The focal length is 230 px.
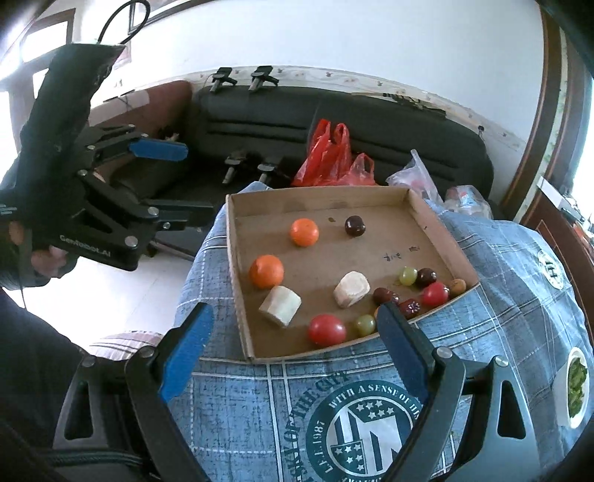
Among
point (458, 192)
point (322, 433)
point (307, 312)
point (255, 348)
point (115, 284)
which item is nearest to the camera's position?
point (322, 433)

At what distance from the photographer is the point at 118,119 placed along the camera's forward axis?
828 mm

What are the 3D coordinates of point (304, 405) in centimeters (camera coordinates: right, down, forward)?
(0.9, 14.1, 16.4)

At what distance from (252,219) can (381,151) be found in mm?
940

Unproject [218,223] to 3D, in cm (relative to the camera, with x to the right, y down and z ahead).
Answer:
(-10.6, -3.0, 30.8)

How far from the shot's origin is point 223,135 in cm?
116.8

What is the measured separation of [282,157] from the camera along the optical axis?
107.0 centimetres

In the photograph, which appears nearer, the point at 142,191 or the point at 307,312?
the point at 307,312

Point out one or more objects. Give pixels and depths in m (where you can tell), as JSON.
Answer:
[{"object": "blue checked cloth", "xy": [501, 334]}, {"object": "shallow cardboard tray", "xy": [427, 219], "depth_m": 0.321}, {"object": "red tomato", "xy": [327, 329], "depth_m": 0.189}]

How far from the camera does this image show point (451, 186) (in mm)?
940

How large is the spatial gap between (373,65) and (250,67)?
2.445ft

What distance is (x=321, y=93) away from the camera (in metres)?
0.998

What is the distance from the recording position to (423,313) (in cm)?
23.1

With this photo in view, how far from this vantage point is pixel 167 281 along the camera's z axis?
106.8 centimetres

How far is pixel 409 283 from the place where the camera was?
0.250 m

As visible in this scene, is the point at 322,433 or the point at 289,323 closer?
the point at 322,433

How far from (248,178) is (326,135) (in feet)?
1.443

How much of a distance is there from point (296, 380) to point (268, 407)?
0.036 m
